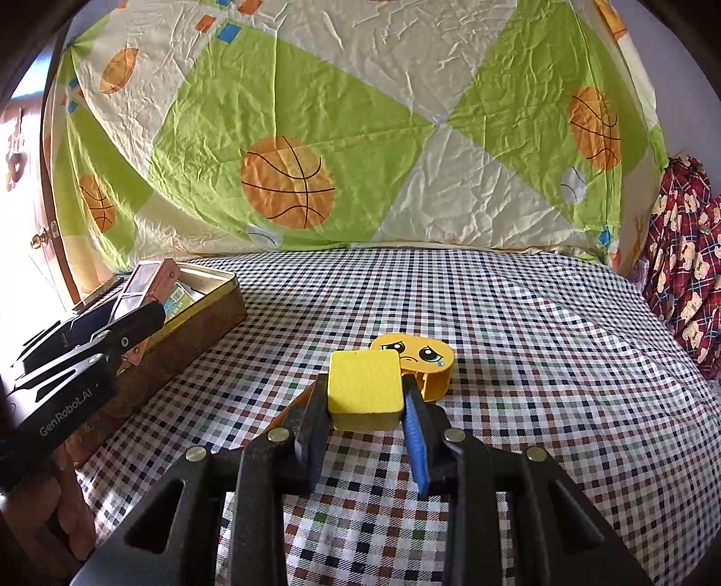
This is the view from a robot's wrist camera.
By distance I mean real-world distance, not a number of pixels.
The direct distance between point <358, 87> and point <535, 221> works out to 35 cm.
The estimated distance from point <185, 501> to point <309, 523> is 10 cm.
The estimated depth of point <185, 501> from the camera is 4 cm.
